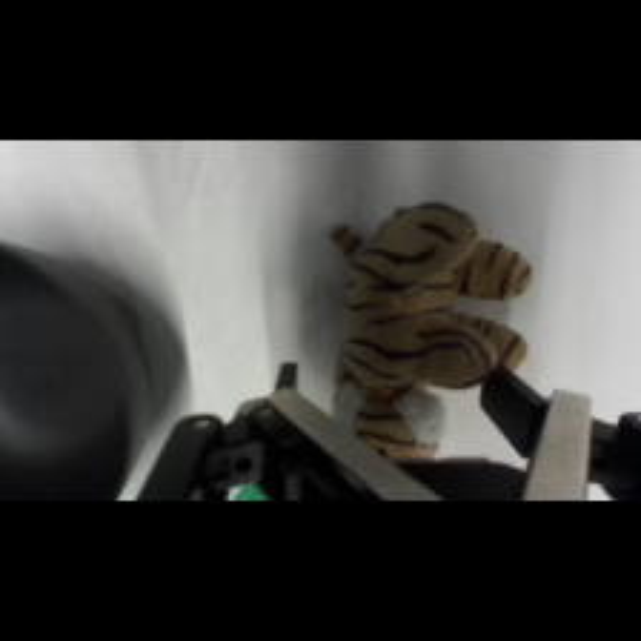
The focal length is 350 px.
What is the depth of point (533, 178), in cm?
18.2
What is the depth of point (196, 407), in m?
0.219
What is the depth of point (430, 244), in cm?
12.4
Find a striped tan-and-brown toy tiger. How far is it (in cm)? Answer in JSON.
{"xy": [404, 336], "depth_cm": 14.3}
